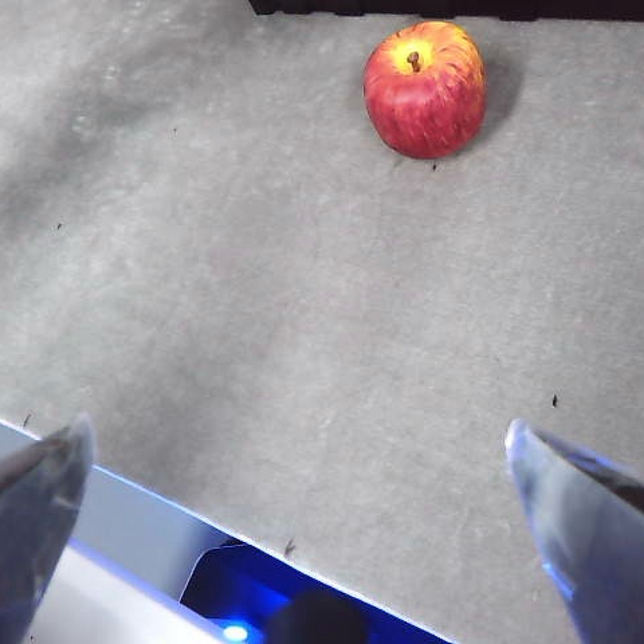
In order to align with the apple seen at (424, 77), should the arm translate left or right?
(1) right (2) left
(1) right
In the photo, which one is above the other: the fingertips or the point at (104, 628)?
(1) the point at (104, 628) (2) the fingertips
(2) the fingertips
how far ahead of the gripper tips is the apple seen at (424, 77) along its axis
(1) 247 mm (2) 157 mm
(1) 247 mm
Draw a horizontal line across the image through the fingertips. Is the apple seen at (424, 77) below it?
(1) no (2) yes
(1) no
